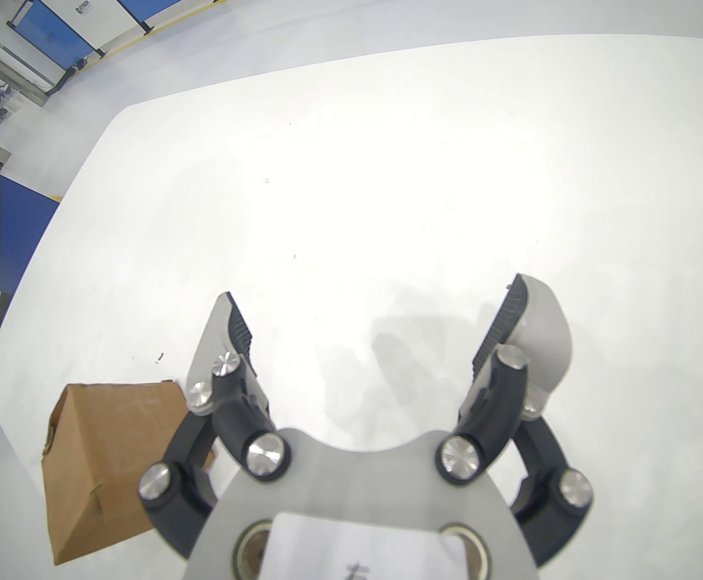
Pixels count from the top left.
For this image, determine the depth of the surface at (575, 349). Answer in mm.
150 mm
How far is the surface at (252, 205) to the surface at (261, 324) in mm?
132 mm
What's the depth to the surface at (441, 226) in mm?
203 mm
I'm checking: the surface at (495, 446) further than 100 mm from the camera?
No
Identify whichever of the surface at (252, 205) and the surface at (340, 362) lies farther from the camera.
The surface at (252, 205)
